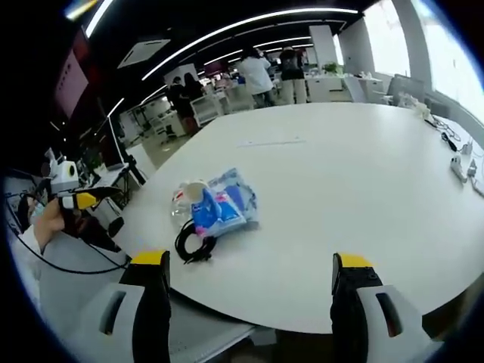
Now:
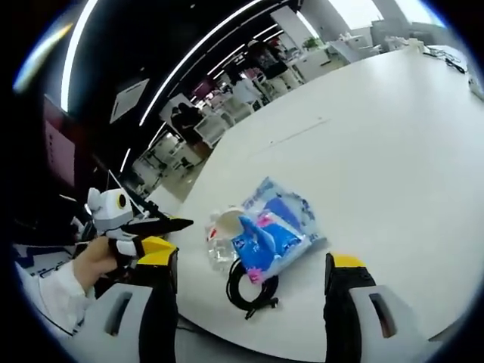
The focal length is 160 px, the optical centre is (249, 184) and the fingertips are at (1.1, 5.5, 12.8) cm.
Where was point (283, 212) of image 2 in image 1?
[236, 197]
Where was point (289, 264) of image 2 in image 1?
[227, 231]
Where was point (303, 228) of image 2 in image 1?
[245, 211]
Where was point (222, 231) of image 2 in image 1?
[187, 196]
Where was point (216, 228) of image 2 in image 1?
[183, 192]
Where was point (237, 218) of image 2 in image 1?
[201, 189]
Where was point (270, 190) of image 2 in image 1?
[232, 179]
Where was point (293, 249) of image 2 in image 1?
[233, 221]
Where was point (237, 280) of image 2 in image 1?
[185, 236]
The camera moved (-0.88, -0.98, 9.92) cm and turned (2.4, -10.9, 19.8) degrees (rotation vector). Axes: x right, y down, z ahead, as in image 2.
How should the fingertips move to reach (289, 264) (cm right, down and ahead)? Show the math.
Match in image 1: (227, 231)
Lens distortion: too large to triangulate
Depth by eye ~ 20.7 cm
Right of the camera ~ 5.7 cm
Down from the camera ~ 11.6 cm
Offset = (right, down, depth) - fingertips = (5.7, 11.6, 20.7) - (1.1, 5.5, 12.8) = (4.6, 6.1, 7.9) cm
Between the fingers? no
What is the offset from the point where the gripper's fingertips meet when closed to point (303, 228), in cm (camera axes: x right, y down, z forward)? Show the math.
Match in image 1: (245, 211)
Lens distortion: too large to triangulate
Depth by eye ~ 25.9 cm
Right of the camera ~ 9.3 cm
Down from the camera ~ 7.5 cm
Offset = (right, down, depth) - fingertips = (9.3, 7.5, 25.9) - (1.1, 5.5, 12.8) = (8.2, 2.0, 13.1) cm
Between the fingers? no
